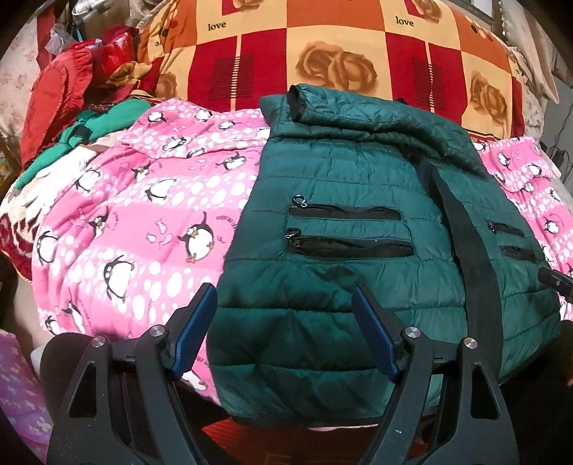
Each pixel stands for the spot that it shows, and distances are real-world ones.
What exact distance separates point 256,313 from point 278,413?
0.258 ft

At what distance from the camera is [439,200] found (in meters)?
0.20

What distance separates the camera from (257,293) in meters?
0.16

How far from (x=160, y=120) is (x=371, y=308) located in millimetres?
506

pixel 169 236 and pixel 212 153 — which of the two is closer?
pixel 169 236

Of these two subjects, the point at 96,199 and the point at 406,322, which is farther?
the point at 96,199

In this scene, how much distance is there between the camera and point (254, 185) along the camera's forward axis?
0.23 m

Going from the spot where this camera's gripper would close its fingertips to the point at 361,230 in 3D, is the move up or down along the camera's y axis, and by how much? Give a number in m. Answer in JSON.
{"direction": "up", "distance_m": 0.038}

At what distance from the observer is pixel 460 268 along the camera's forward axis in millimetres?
154

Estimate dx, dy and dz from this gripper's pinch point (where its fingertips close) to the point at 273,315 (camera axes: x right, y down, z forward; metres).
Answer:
(-0.007, 0.023, 0.019)

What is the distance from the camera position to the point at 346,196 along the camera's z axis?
0.715 feet

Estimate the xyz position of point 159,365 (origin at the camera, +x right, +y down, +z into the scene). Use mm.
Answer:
(-41, 43, 54)

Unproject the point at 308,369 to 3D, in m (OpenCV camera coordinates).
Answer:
(0.017, 0.092, 0.130)

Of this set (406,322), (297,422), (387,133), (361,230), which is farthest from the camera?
(387,133)

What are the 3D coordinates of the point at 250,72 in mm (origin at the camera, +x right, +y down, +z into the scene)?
(-84, -413, 449)

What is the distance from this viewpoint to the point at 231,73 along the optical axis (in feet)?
1.48

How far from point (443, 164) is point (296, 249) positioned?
31.6cm

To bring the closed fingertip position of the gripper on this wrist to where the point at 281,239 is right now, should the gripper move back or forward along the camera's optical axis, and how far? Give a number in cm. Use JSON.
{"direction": "forward", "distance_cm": 5.6}

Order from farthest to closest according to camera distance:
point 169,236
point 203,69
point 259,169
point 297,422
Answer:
point 203,69 > point 259,169 > point 169,236 > point 297,422

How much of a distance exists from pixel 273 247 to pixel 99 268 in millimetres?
221

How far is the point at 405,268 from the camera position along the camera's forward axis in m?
0.16

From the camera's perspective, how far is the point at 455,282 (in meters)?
0.14

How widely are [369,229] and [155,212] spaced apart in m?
0.25

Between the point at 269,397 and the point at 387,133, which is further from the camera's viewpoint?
the point at 387,133

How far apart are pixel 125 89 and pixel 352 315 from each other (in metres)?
0.69

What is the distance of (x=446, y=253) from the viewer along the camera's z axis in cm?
16.5

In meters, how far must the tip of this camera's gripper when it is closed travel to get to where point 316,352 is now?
0.05
